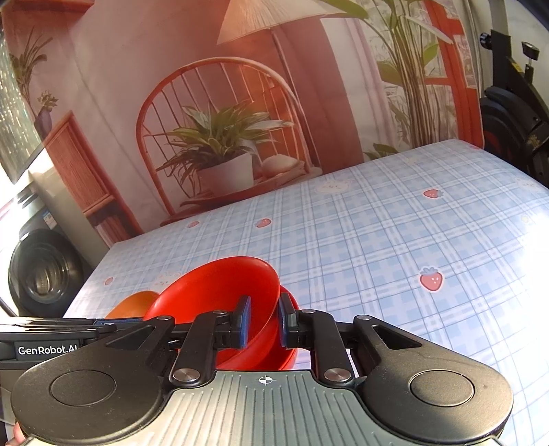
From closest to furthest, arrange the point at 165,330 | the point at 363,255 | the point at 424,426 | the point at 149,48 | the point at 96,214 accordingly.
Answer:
the point at 424,426, the point at 165,330, the point at 363,255, the point at 149,48, the point at 96,214

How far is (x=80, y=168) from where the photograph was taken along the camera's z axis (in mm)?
616

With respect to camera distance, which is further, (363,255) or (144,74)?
(144,74)

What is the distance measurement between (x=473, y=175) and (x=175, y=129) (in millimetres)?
632

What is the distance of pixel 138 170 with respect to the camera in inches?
24.75

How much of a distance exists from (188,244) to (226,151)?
0.841ft

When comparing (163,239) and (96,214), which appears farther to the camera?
(96,214)

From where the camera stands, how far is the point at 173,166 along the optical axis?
0.62 meters

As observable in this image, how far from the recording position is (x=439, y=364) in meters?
0.05

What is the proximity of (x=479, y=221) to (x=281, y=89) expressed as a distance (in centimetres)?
46.8

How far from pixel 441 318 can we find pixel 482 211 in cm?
17.8

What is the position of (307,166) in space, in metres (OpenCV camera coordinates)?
(0.113, -0.181, 0.620)

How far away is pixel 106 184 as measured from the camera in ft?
2.13

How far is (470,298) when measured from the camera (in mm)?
177

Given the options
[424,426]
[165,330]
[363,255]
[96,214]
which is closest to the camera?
[424,426]

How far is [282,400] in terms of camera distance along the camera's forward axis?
49 millimetres

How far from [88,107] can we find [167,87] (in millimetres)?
247

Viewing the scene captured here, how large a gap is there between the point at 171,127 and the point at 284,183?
31.8cm

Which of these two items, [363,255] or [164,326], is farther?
[363,255]

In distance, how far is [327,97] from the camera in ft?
1.67

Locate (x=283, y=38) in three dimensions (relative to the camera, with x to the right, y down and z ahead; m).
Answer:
(0.046, -0.429, 0.425)

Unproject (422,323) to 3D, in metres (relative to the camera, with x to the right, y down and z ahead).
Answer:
(0.142, 0.075, 0.187)

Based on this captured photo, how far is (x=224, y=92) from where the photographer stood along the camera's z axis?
0.51 m
